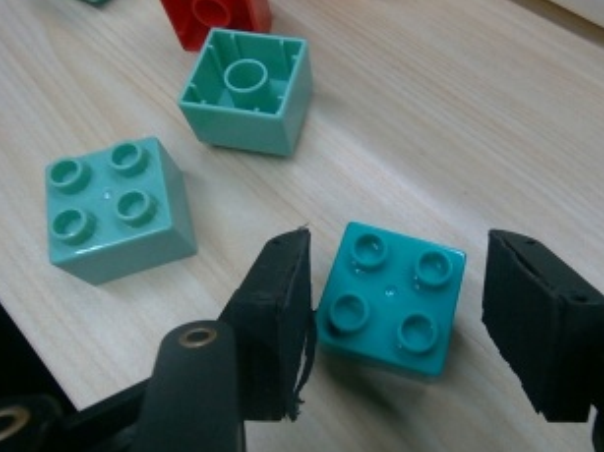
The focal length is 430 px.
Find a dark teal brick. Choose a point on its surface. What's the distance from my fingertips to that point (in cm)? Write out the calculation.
Where the fingertips would meet: pixel (395, 258), depth ≈ 11.2 cm
Dark teal brick: pixel (392, 297), depth ≈ 10.8 cm
Ahead = object depth − fingertip depth = 10.8 − 11.2 = -0.4 cm
Right of the fingertips ≈ -0.1 cm
Down from the fingertips ≈ 1.0 cm
Total distance = √(ahead² + right² + down²) = √((-0.4)² + (-0.1)² + 1.0²) = 1.1 cm
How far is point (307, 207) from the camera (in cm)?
13.4
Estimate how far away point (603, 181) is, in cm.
13.7
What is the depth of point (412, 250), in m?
0.109
